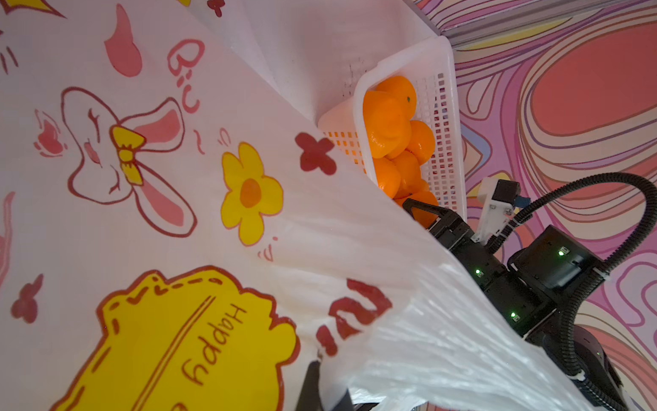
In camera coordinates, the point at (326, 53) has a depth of 41.2cm.
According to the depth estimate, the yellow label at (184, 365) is 14.5cm from the camera.
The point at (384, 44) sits 51.1cm from the camera.
